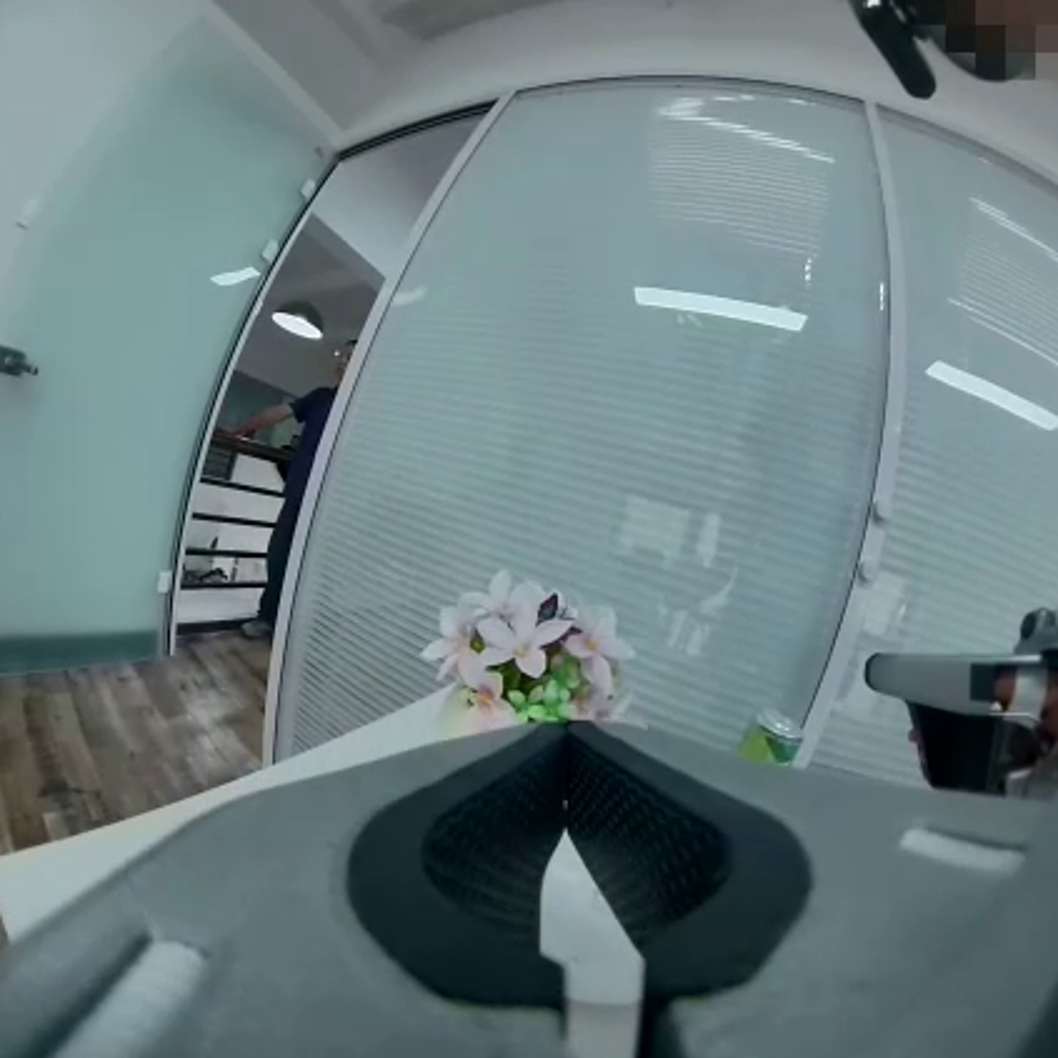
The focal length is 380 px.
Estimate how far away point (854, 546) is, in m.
0.506
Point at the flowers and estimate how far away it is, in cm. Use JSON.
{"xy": [529, 646], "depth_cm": 27.2}
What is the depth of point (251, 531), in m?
1.904
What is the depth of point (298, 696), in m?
0.809
